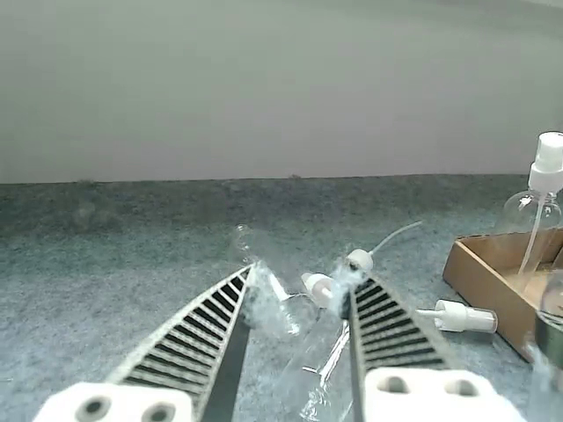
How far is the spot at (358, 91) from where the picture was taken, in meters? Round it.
Roughly 0.49 m from the viewpoint.

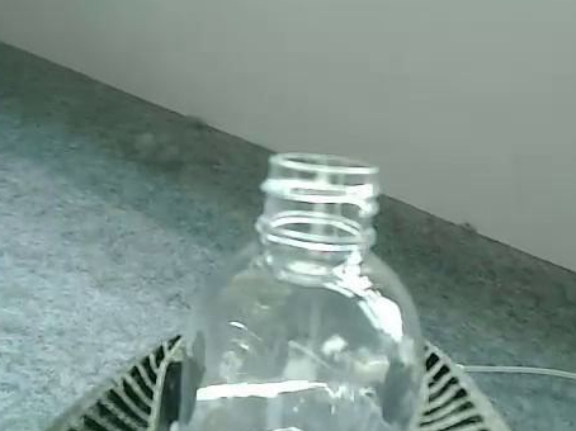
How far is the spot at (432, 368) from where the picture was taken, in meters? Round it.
Roughly 0.10 m from the viewpoint.

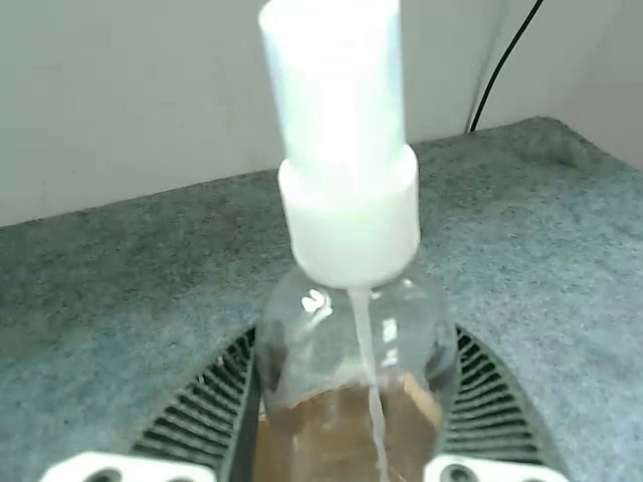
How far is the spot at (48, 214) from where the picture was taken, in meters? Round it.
Roughly 0.28 m from the viewpoint.

